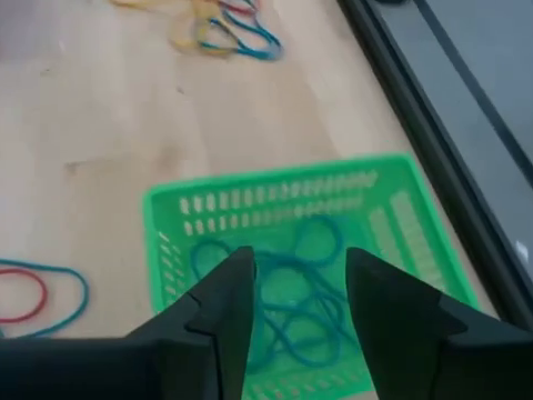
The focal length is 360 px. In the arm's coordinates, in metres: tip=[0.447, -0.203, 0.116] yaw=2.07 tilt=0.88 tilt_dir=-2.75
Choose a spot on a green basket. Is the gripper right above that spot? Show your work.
Green basket: at (285, 277)
Where the gripper would land: (258, 330)
Error right in the picture ≈ 0.016 m
Error up in the picture ≈ 0.032 m
Picture right, in the arm's axes = (cos(yaw), sin(yaw)) = (cos(2.07), sin(2.07)) = (-0.479, 0.878)
Picture up, in the arm's axes = (-sin(yaw), cos(yaw)) = (-0.878, -0.479)
Move = error right * picture right + error up * picture up = 0.016 * (-0.479, 0.878) + 0.032 * (-0.878, -0.479) = (-0.036, -0.001) m
Goal = tip + move = (0.447, -0.203) + (-0.036, -0.001) = (0.411, -0.204) m
Distance to move = sqrt((-0.036)^2 + (-0.001)^2) = 0.036 m
Lined up (within 0.02 m)? 0.036 >= 0.02, so no
